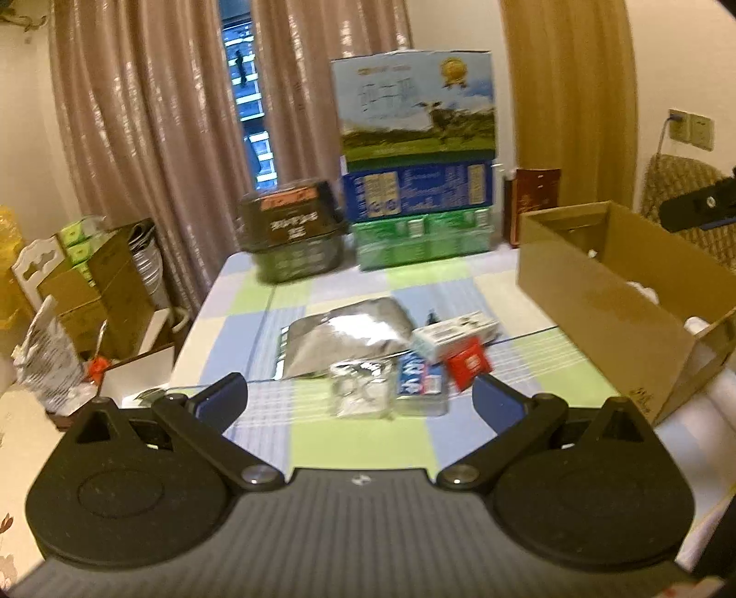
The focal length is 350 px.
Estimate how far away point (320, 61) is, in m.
1.221
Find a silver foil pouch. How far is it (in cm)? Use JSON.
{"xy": [345, 334], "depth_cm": 42.0}
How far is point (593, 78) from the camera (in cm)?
64.6
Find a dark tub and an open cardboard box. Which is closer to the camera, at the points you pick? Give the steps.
Dark tub: pixel (295, 239), depth ≈ 59.4 cm
Open cardboard box: pixel (612, 295), depth ≈ 30.7 cm
Comparison: 30.7 < 59.4
Closer: open cardboard box
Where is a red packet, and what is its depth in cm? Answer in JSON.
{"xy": [469, 361], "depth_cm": 38.0}
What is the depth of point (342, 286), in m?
0.610
